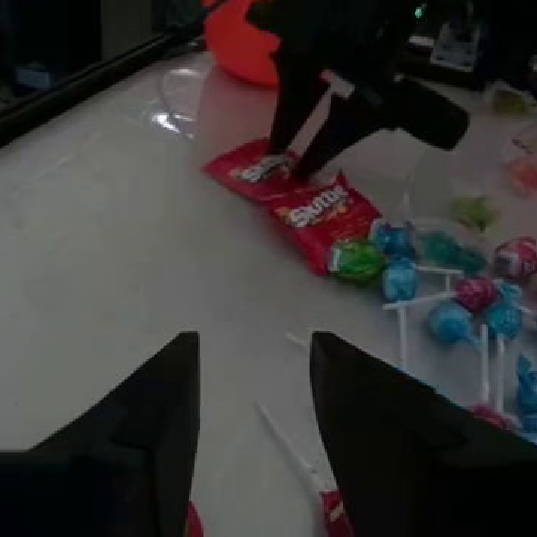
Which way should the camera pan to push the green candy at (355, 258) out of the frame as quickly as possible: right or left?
Left

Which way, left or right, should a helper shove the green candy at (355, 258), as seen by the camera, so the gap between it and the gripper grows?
Right

